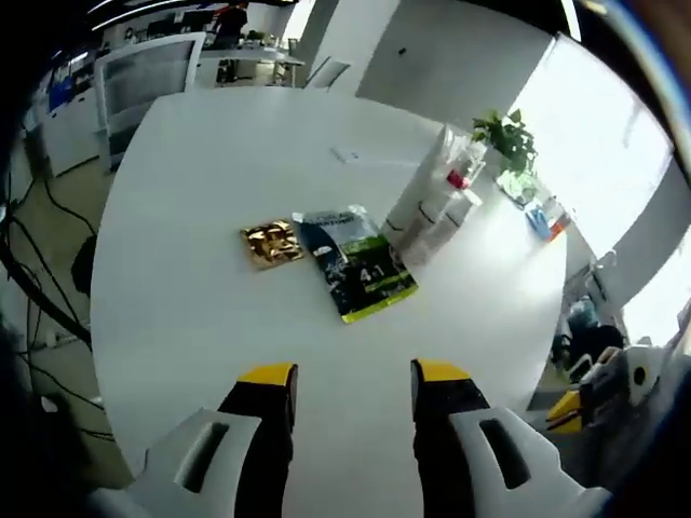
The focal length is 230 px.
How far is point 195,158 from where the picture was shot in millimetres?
300

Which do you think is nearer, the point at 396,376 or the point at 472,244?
the point at 396,376

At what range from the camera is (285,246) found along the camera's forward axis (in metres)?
0.262

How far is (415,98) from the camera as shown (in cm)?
231.7

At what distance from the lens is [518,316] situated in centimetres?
34.8

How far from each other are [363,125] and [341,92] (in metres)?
2.258

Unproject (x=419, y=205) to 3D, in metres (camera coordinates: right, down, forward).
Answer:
(0.081, -0.063, 0.255)

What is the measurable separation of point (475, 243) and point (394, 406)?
0.370 meters

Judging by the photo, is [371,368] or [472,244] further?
[472,244]

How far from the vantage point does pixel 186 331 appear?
167 mm

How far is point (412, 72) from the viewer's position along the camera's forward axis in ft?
6.980

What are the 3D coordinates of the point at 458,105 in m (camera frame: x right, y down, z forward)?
(1.259, -1.791, 2.003)

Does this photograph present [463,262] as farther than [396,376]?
Yes

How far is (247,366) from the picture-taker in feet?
0.570

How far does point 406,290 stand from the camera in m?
0.283

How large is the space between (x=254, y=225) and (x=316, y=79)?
4.918 feet

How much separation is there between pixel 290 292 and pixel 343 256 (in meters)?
0.081

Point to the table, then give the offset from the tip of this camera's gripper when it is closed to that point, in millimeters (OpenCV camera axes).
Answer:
(206, 323), offset (-133, 10, 56)
